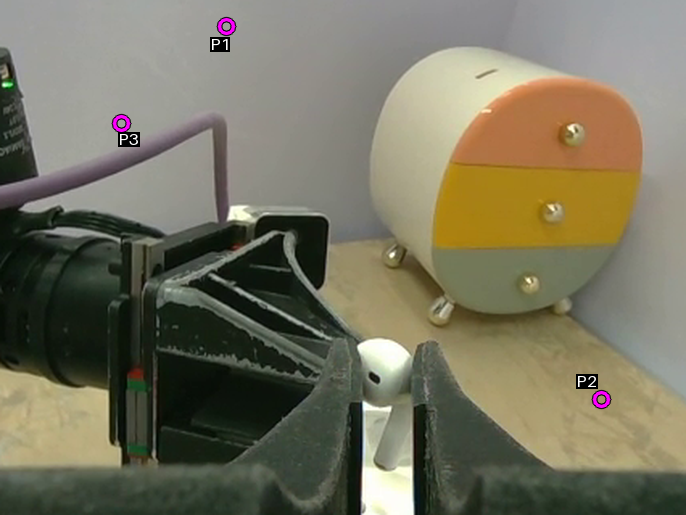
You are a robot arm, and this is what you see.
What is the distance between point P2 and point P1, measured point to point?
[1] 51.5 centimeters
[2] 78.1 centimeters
1

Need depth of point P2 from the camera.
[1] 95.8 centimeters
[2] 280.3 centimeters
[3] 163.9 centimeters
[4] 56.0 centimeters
4

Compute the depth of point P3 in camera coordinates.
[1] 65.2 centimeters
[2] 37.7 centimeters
1

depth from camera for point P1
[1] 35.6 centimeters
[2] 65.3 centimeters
2

